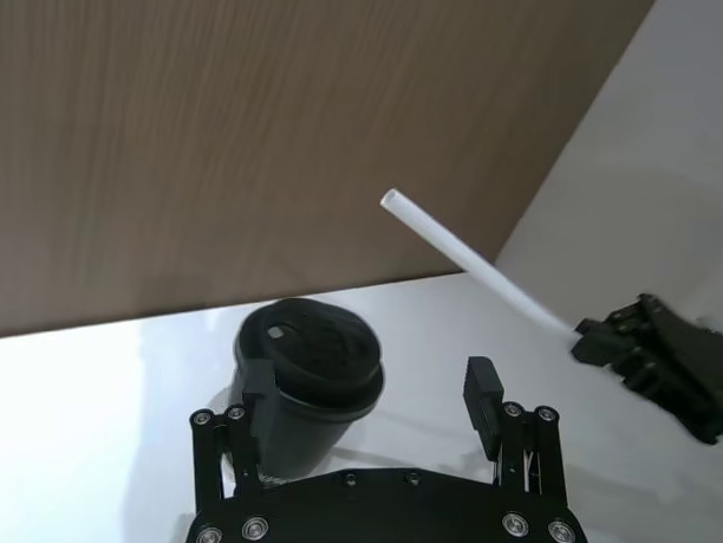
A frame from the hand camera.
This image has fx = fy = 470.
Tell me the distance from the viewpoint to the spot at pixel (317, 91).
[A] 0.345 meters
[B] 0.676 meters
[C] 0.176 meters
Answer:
A
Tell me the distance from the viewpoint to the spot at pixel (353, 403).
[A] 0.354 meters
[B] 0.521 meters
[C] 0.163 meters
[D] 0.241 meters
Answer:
D
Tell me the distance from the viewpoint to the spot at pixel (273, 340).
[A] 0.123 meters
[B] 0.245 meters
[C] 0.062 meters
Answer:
B
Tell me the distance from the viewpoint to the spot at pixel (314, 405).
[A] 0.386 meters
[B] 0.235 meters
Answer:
B
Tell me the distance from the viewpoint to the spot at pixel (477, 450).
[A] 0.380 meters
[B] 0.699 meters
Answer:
A
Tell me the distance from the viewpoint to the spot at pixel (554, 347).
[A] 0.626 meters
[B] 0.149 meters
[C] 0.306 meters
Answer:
A
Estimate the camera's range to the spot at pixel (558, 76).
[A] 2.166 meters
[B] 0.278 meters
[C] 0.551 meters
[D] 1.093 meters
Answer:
C
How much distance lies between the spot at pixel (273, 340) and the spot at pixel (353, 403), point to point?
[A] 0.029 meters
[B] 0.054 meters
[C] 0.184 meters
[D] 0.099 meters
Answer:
B
